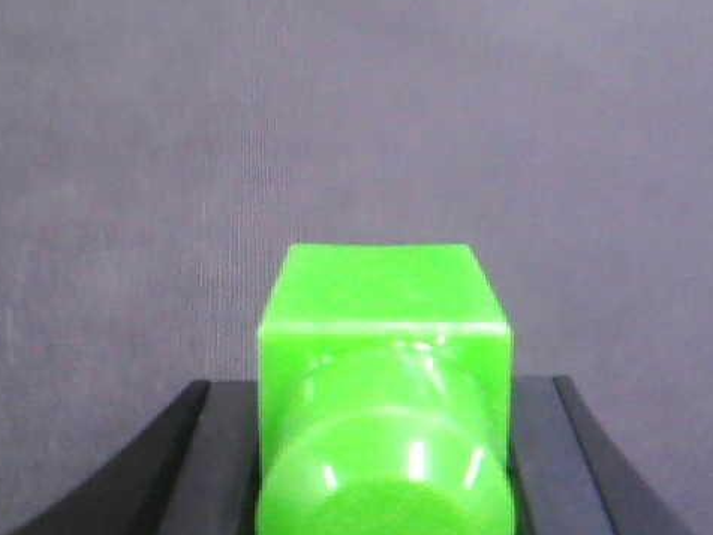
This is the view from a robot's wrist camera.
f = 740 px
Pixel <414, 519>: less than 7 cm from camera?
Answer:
no
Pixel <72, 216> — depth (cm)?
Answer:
40.2 cm
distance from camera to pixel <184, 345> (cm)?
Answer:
36.3 cm
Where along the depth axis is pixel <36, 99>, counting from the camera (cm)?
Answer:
45.6 cm
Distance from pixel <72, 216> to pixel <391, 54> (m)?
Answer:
0.264 m
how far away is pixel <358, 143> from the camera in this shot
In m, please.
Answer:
0.472 m
